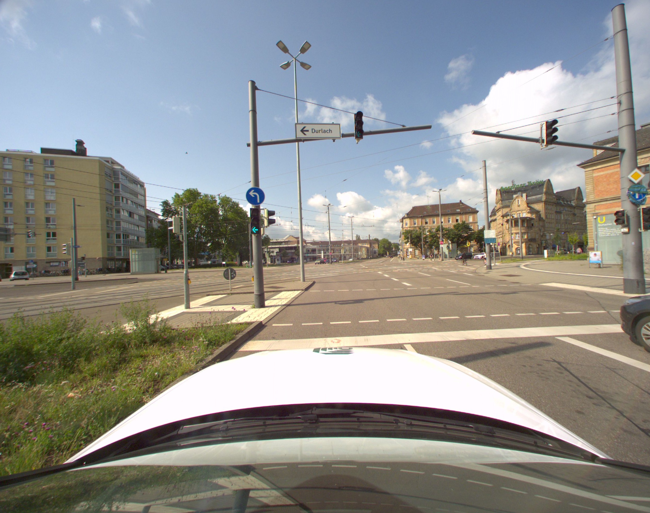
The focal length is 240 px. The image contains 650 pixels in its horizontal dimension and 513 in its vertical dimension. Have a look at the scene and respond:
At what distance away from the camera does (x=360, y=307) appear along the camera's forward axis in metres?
7.53

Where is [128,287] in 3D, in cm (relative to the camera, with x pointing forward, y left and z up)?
(1745, 1444, -229)

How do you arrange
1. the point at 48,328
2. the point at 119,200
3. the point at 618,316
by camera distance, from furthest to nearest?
the point at 119,200, the point at 618,316, the point at 48,328

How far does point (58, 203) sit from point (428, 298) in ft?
222

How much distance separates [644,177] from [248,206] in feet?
141

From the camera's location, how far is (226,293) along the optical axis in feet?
38.5

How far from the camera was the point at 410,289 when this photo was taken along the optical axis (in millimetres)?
11910

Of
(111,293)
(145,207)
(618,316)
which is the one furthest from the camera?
(145,207)

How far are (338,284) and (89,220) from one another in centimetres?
5840

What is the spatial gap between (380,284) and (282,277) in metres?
9.87

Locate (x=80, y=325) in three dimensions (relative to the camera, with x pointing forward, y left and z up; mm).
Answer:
(4297, 4401, -1227)

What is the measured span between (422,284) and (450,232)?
2945 inches

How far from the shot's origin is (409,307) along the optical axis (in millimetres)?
7488

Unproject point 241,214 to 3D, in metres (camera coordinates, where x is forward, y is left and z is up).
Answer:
(71.96, 25.98, 11.92)

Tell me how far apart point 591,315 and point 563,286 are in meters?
7.11

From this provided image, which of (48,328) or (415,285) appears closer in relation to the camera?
(48,328)

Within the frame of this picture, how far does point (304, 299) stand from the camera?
9414 mm

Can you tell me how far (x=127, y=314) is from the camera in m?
7.98

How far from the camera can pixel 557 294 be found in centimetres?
944

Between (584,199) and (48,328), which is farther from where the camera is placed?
(584,199)

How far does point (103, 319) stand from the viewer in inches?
194

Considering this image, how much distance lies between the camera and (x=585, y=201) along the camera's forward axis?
27548mm

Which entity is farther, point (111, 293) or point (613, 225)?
point (111, 293)
